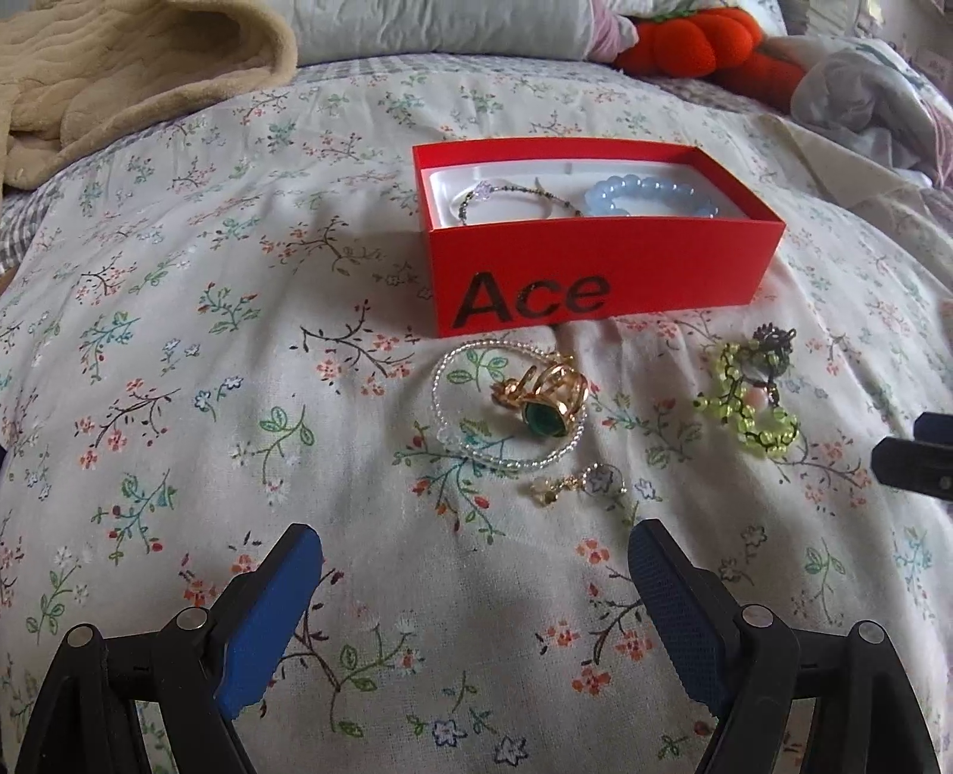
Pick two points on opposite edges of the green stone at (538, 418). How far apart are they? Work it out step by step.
Actual size ≈ 1.7 cm
Edges: (522, 415), (565, 423)
Apparent size = √((565 - 522)² + (423 - 415)²) = 44 px
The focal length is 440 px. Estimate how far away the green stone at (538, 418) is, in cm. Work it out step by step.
Depth = focal length · actual size / apparent size = 440 · 1.7 / 44 = 17.0 cm
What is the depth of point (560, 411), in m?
0.159
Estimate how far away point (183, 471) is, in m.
0.141
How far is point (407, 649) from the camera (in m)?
0.113
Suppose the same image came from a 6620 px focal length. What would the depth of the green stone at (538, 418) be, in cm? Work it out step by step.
Depth = focal length · actual size / apparent size = 6620 · 1.7 / 44 = 255.8 cm
